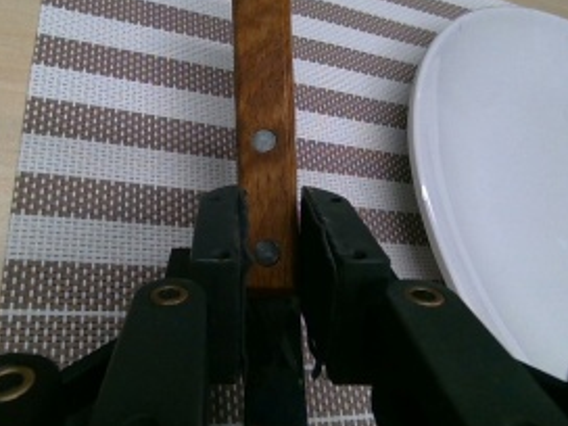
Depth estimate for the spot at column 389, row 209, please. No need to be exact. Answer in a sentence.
The spot at column 389, row 209 lies at roughly 152 mm from the camera.

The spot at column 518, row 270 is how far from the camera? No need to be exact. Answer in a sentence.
The camera sees the spot at column 518, row 270 at a depth of 160 mm.

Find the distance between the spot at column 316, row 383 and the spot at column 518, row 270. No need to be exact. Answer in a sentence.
distance from the spot at column 316, row 383 to the spot at column 518, row 270 is roughly 85 mm

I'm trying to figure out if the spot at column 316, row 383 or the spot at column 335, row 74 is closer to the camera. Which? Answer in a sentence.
Comparing how far the spot at column 316, row 383 and the spot at column 335, row 74 are from the camera, the nearer is the spot at column 316, row 383.

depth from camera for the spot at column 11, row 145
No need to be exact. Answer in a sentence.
The spot at column 11, row 145 appears at a camera distance of 107 mm.

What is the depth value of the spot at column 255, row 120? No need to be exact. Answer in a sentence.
Relative to the camera, the spot at column 255, row 120 sits at a depth of 96 mm.

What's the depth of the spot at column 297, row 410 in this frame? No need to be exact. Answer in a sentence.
The spot at column 297, row 410 is at a depth of 81 mm.

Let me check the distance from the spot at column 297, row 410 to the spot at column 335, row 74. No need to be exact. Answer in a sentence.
Taking depth into account, the spot at column 297, row 410 and the spot at column 335, row 74 are 122 mm apart.

